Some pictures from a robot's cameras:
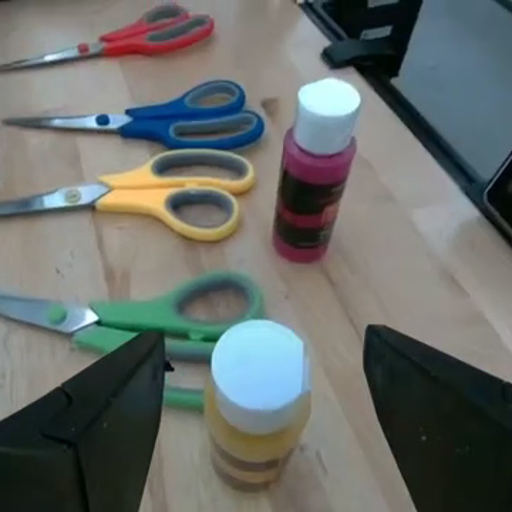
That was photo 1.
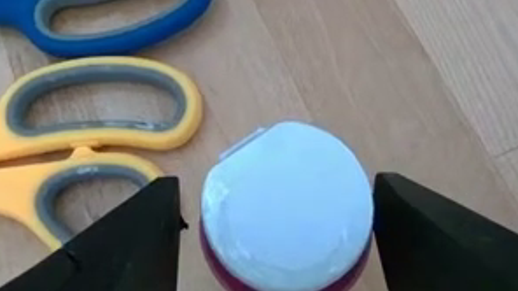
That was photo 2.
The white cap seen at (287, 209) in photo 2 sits 8.5cm from the camera.
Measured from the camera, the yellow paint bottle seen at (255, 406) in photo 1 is 12.1cm away.
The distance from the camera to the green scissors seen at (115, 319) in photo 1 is 23.6cm.
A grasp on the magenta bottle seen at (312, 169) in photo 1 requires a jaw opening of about 3.1cm.
